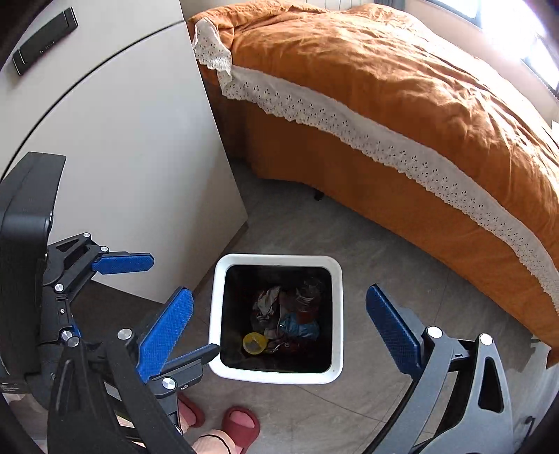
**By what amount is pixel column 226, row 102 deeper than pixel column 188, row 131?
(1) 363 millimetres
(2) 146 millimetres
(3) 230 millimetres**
2

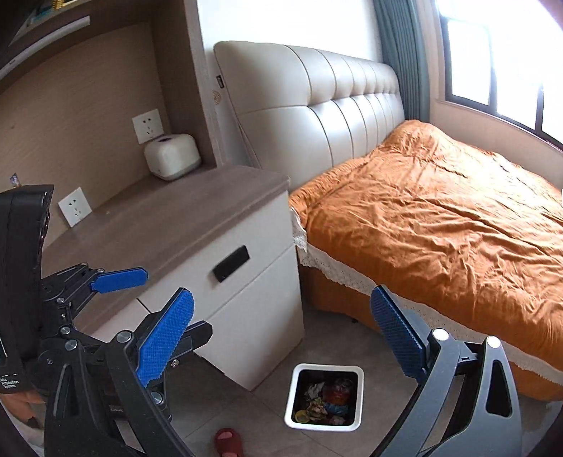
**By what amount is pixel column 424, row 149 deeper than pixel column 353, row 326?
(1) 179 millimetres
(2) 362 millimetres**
1

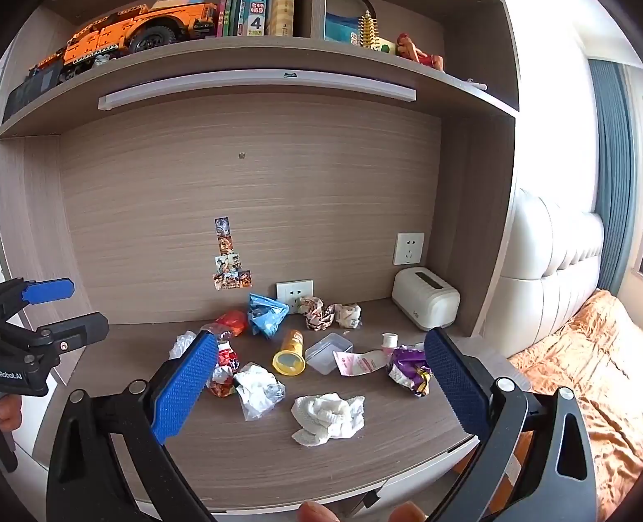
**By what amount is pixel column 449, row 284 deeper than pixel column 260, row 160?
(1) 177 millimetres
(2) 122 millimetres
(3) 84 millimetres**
2

